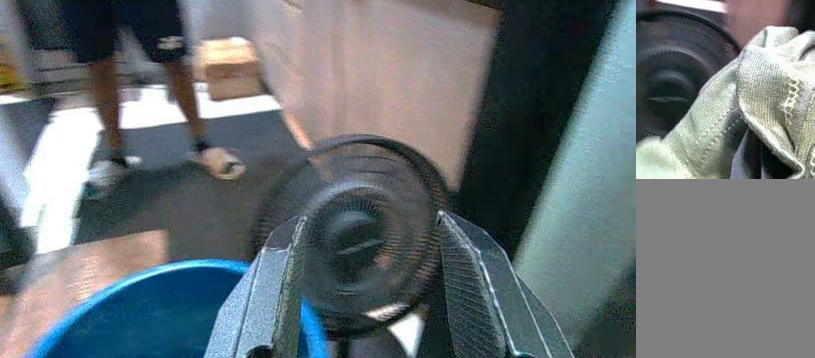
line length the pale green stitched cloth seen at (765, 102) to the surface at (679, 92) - 0.503 m
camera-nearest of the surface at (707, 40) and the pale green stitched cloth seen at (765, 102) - the pale green stitched cloth seen at (765, 102)
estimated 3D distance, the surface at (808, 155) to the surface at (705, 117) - 0.046 m
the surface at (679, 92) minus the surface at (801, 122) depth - 0.500 m
